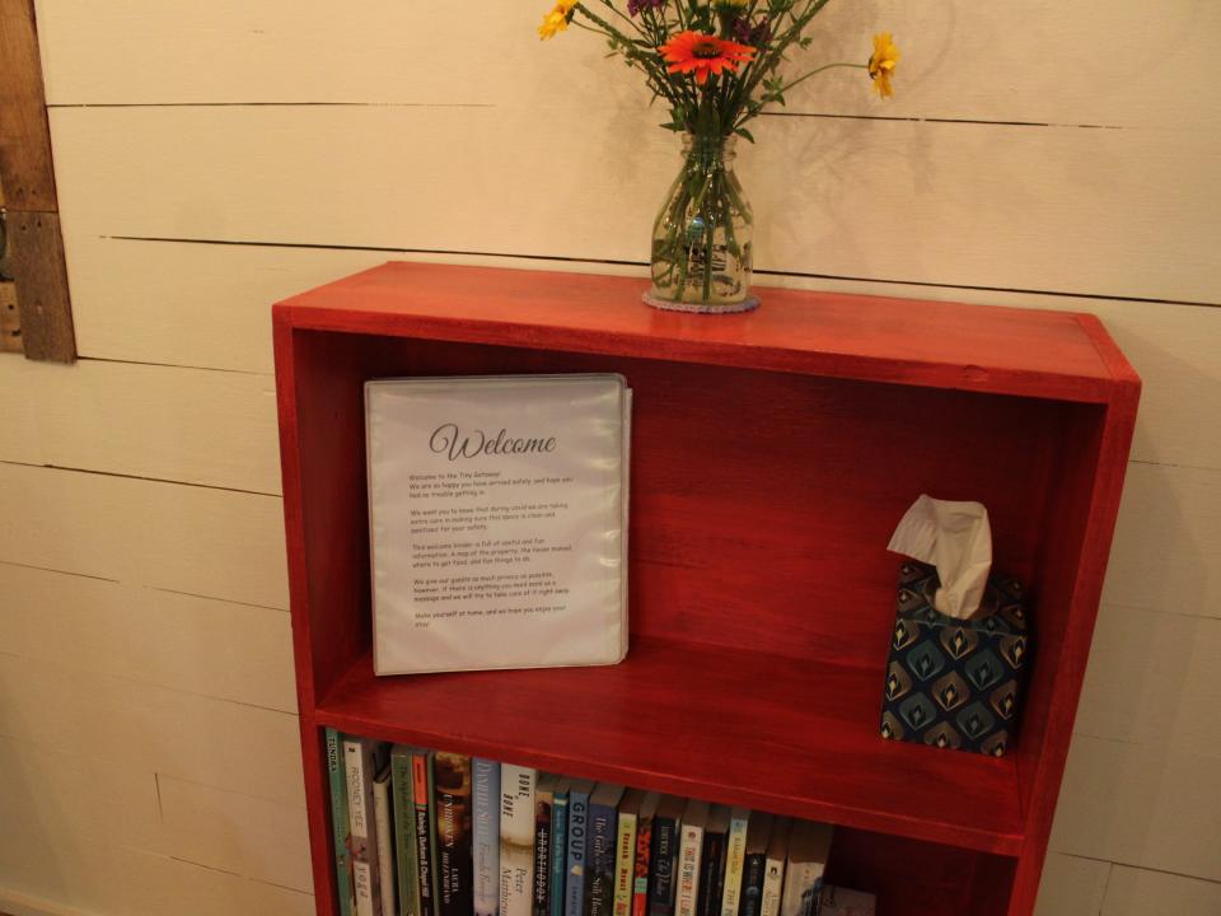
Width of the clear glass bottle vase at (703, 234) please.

0.3 ft

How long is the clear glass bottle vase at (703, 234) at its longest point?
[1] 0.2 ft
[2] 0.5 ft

2

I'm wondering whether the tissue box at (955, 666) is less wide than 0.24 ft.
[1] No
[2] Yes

1

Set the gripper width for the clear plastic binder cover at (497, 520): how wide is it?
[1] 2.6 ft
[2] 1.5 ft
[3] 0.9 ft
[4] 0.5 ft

3

